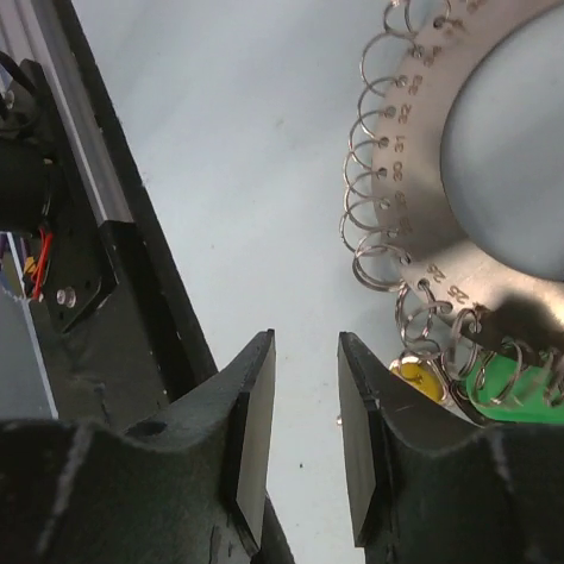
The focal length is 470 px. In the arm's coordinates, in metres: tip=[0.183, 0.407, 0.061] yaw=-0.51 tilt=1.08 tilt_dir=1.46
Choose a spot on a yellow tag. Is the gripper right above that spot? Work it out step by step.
Yellow tag: at (414, 371)
Going straight down, the gripper lands at: (378, 335)
Offset right in the picture ≈ 0.018 m
Offset up in the picture ≈ -0.013 m
Picture right, in the arm's axes = (cos(yaw), sin(yaw)) = (cos(-0.51), sin(-0.51)) = (0.873, -0.488)
Picture up, in the arm's axes = (-sin(yaw), cos(yaw)) = (0.488, 0.873)
Move = offset right × picture right + offset up × picture up = 0.018 × (0.873, -0.488) + (-0.013) × (0.488, 0.873) = (0.009, -0.020) m
Target = tip + move = (0.183, 0.407) + (0.009, -0.020) = (0.192, 0.387) m
Length of the move = √(0.009² + (-0.020)²) = 0.022 m
Lined up (within 0.02 m)? 0.022 ≥ 0.02, so no
